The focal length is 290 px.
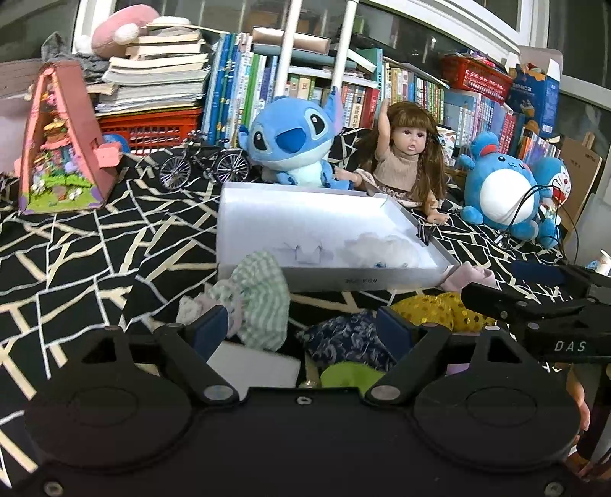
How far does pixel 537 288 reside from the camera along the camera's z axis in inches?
15.03

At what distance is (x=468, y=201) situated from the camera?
595 millimetres

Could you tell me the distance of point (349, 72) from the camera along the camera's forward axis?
529 mm

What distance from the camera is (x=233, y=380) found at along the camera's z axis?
14.9 centimetres

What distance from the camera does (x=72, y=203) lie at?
0.348 metres

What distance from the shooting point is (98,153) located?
1.176 feet

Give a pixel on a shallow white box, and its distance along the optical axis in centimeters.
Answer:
(344,281), 29.7 centimeters

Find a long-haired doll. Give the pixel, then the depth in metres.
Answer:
(405, 161), 0.530 metres

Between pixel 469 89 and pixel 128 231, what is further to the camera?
pixel 469 89

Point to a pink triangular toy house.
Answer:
[61, 145]

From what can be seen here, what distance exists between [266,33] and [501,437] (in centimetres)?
62.8

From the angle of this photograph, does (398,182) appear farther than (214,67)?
Yes

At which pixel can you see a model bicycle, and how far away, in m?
[206,163], 0.496 m

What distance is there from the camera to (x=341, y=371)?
17.1cm

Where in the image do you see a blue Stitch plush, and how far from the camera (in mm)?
(294, 142), 426 mm

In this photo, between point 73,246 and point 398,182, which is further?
point 398,182

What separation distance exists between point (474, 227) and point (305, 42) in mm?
544

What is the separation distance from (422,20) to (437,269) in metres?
0.766

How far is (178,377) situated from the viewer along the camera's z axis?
0.066 m

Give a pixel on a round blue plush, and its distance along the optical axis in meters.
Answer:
(504, 191), 0.514 meters

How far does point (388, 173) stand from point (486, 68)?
489 millimetres

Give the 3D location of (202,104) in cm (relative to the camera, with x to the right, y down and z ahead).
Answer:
(-19.3, -26.0, 47.4)

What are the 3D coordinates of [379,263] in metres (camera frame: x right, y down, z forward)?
(0.083, 0.025, 0.308)
